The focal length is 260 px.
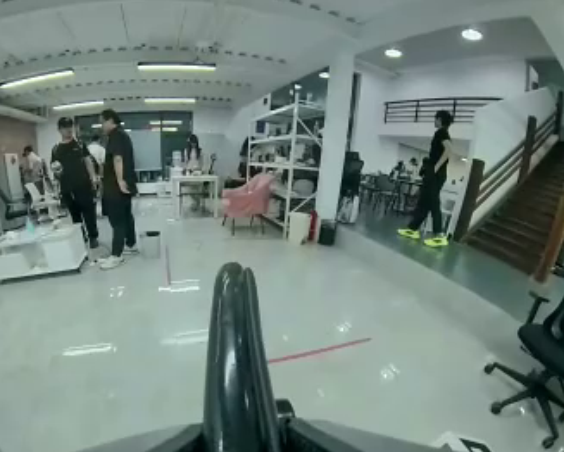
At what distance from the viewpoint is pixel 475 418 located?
3.340ft

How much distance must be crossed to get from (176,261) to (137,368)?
163.6cm

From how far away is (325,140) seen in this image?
3.753 m

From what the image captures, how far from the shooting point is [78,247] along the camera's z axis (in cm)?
228.0

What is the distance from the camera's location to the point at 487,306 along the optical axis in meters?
1.859

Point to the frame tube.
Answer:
[238,375]

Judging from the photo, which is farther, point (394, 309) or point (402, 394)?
point (394, 309)

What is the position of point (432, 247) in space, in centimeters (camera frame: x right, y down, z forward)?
(194.0, 20.2, 323.6)

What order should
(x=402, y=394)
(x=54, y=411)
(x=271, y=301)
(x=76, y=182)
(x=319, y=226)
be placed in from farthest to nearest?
(x=319, y=226) → (x=76, y=182) → (x=271, y=301) → (x=402, y=394) → (x=54, y=411)

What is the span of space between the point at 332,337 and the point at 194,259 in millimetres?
1777

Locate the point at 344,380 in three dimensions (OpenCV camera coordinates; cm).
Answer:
(36.8, 82.7, 126.3)

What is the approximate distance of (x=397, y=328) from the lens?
1.843 meters

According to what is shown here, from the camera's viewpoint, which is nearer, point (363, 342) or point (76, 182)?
point (363, 342)

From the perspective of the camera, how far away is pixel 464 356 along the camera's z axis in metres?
1.561

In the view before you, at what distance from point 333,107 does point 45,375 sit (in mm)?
4161

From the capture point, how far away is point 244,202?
3909 millimetres

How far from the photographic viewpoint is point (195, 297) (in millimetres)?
1968

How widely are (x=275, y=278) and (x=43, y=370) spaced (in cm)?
202.3
